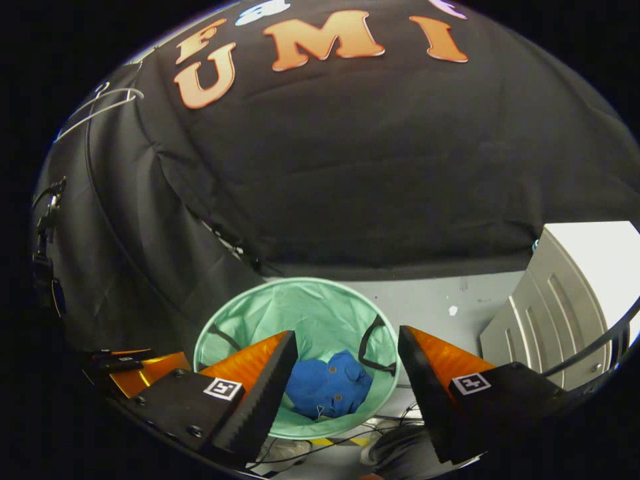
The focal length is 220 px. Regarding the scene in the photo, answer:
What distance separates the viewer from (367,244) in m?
1.003

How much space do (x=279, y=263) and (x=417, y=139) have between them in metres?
1.001

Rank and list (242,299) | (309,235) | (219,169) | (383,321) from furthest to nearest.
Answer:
(309,235) → (219,169) → (242,299) → (383,321)

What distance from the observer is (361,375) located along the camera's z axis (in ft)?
1.620

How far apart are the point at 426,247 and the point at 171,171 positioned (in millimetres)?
1328

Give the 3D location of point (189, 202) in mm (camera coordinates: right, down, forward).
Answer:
(-674, -219, 939)

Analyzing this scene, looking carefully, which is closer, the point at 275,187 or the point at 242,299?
the point at 242,299

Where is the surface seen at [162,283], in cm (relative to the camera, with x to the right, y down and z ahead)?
(-73.7, 21.8, 77.2)

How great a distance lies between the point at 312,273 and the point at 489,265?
100.4cm

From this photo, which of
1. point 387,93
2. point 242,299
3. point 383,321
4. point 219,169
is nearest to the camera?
point 383,321

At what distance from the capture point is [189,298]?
0.887 metres

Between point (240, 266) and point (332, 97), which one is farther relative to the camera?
point (240, 266)

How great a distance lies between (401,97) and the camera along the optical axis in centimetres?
52.9

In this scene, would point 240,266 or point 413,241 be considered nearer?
point 413,241

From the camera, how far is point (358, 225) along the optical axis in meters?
0.935

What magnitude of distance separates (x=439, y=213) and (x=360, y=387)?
0.813m

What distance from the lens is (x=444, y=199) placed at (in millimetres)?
766

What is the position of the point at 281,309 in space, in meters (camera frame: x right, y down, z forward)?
(-0.102, 0.199, 0.510)

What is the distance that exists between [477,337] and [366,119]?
1082 mm

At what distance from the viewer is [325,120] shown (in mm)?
637

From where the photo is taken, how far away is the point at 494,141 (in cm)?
53.4

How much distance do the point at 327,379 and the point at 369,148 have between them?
882 millimetres

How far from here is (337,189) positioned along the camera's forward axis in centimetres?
82.9
